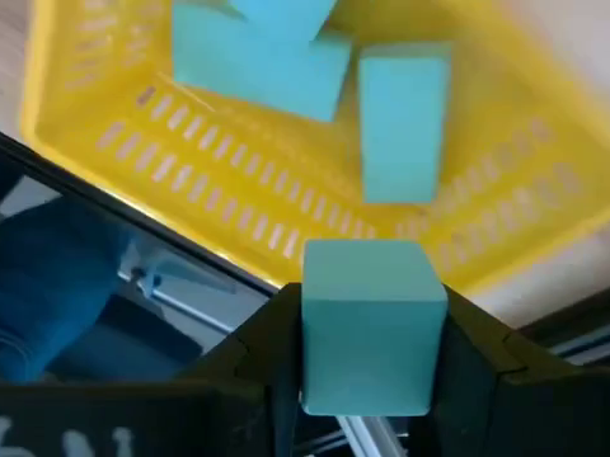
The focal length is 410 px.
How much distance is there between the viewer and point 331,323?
8.3 centimetres

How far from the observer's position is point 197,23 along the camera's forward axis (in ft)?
0.464

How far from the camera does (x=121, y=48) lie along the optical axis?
15.0 cm

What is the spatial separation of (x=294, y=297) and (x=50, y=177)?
185mm

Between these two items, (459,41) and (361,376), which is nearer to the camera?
(361,376)

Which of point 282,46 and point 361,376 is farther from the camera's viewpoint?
point 282,46

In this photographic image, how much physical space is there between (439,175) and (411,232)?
2.9cm

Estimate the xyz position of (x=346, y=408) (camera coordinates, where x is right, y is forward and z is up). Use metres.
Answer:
(0.009, 0.090, -0.039)

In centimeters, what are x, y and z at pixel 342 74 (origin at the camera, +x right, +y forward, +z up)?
(1.3, 14.3, 5.4)

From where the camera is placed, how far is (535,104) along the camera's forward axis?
14.9 centimetres

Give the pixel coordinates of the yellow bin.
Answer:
(220, 208)

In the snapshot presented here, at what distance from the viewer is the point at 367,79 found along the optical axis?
0.141 m

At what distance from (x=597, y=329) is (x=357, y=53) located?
7.54 inches

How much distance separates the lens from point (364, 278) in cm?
9.0

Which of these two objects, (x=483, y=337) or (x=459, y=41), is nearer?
(x=483, y=337)

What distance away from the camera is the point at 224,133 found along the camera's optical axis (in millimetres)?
177

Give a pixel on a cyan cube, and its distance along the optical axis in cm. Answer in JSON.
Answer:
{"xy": [366, 316], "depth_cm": 8.2}

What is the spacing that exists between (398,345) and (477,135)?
111 mm

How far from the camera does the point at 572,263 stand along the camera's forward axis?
0.206 metres
